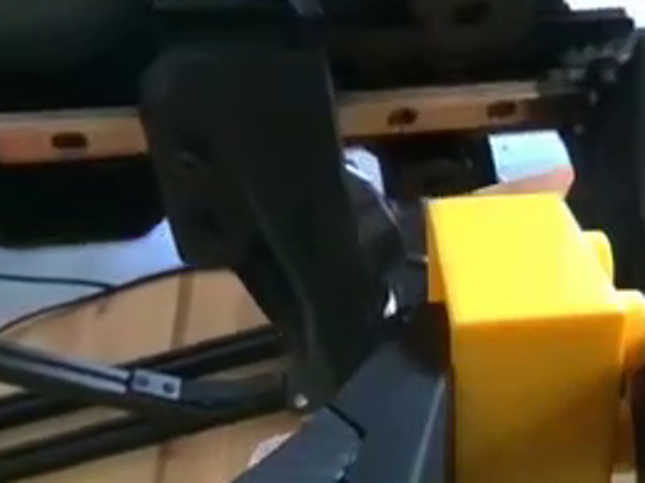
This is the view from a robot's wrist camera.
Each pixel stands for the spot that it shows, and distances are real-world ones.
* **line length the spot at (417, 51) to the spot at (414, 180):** 3.3 centimetres
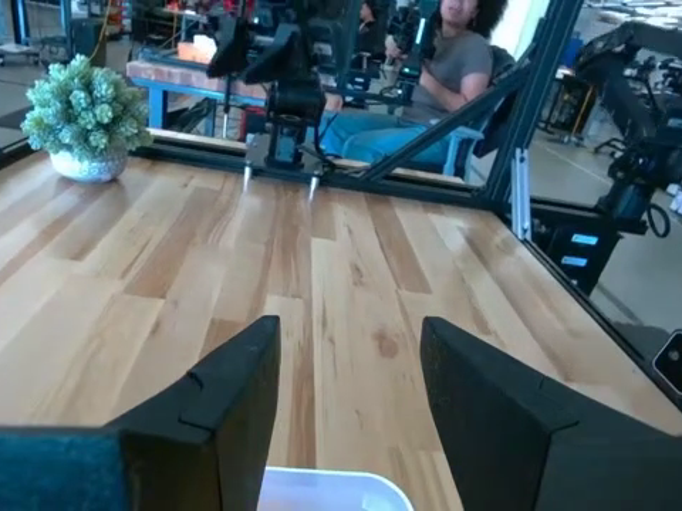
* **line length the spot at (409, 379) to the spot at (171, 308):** 21.2 centimetres
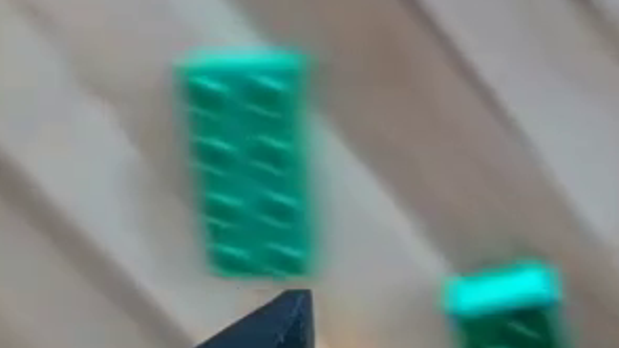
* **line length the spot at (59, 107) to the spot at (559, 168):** 15.1 centimetres
